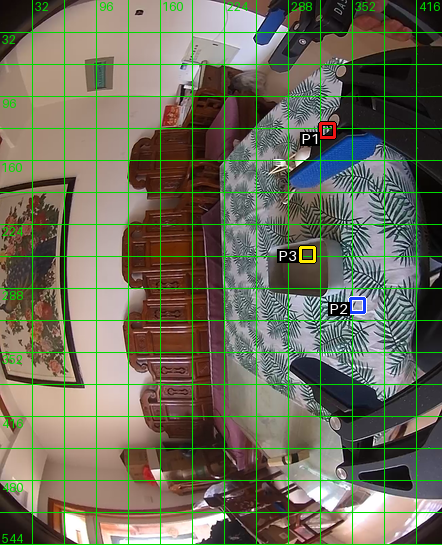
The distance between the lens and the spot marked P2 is 0.37 metres.
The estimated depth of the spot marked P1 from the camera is 0.39 metres.
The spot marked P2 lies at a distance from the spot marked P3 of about 0.19 metres.
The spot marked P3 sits 0.50 metres from the camera.
